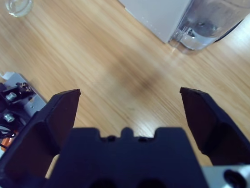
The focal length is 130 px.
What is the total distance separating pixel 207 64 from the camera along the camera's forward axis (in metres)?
0.280

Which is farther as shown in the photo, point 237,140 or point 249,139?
point 249,139

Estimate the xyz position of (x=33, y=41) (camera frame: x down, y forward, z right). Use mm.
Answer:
(-118, 301, -207)

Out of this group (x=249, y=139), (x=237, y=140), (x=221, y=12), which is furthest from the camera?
(x=249, y=139)

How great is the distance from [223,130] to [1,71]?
409mm

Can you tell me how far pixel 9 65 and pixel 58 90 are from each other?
0.130 metres

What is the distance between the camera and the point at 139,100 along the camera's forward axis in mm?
277

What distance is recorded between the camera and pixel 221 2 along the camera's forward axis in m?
0.149

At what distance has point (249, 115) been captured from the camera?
0.265 metres

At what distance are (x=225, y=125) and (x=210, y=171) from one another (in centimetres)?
3.6

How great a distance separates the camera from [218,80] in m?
0.275

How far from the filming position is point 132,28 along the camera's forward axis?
0.968 ft

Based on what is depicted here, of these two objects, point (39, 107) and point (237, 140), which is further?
point (39, 107)

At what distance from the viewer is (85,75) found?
28.7 centimetres

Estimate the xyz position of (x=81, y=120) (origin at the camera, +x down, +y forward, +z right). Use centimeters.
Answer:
(5.6, 27.8, -9.2)

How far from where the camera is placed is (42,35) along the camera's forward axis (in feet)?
0.991

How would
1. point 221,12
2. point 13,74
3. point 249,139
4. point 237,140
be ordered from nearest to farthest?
point 237,140, point 221,12, point 249,139, point 13,74

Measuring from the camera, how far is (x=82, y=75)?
28.7 cm

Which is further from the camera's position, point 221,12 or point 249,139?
point 249,139

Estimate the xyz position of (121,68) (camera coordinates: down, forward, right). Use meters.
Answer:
(-0.054, 0.286, -0.007)

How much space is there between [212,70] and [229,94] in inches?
2.34

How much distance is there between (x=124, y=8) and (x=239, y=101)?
1.044 feet

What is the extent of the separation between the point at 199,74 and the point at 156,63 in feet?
0.306
